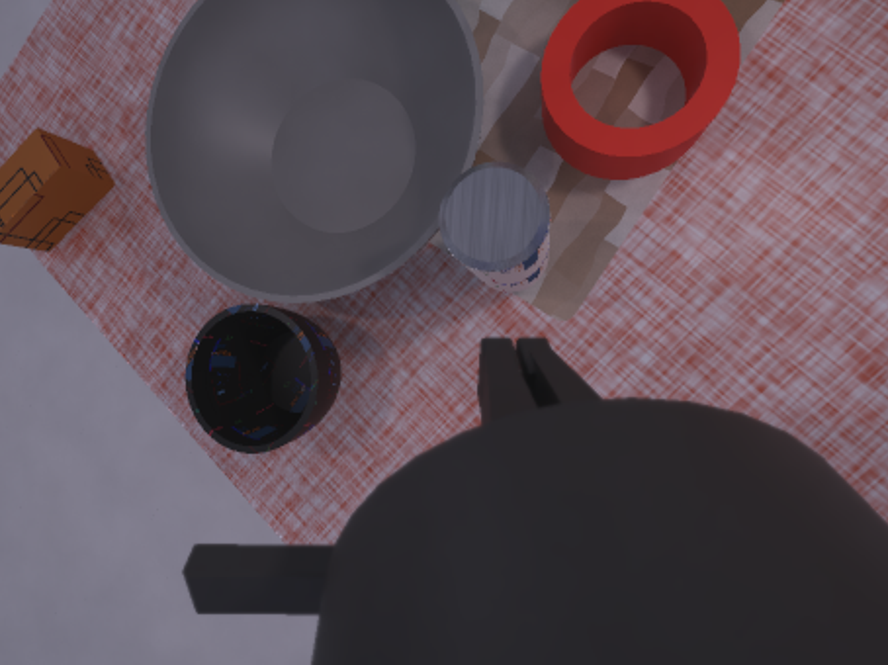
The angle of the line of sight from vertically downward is 11 deg.
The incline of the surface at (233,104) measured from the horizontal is 46 deg.
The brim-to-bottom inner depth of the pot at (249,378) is 70 millimetres.
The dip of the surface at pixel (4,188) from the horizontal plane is 0 deg.
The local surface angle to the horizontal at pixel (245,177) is 41 deg.
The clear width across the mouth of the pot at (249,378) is 91 millimetres.
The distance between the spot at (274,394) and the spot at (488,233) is 247 millimetres.
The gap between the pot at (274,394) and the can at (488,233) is 112 millimetres.
